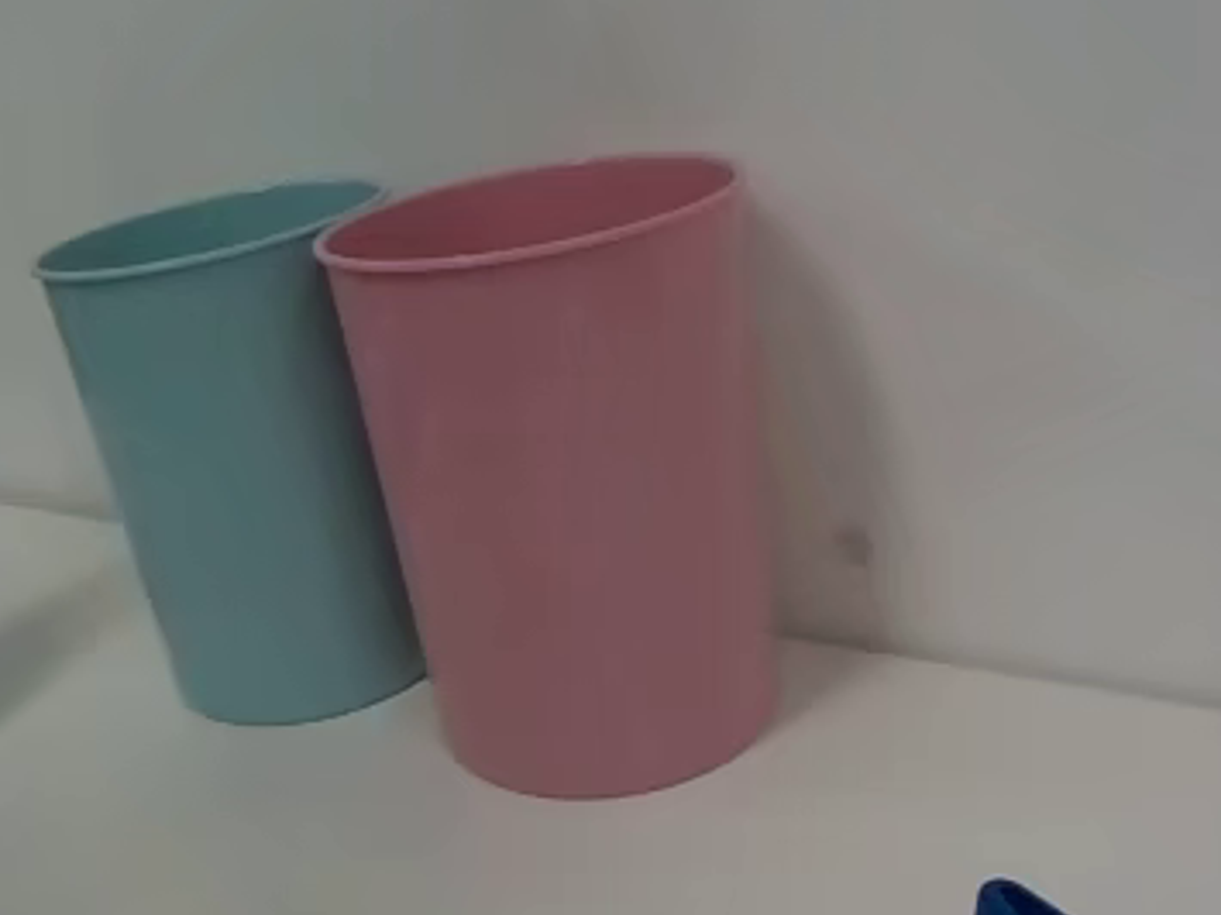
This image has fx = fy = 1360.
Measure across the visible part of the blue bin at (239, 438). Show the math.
Real size ≈ 26.6 cm
Edges: (206, 200), (253, 724)
Apparent size = √((253 − 206)² + (724 − 200)²) = 526 px
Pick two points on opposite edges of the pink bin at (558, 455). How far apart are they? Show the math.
Real size ≈ 26.9 cm
Edges: (523, 169), (612, 796)
Apparent size = √((612 − 523)² + (796 − 169)²) = 633 px
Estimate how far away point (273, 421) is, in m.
0.569
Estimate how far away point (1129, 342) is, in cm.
48.3
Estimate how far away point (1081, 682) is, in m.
0.549
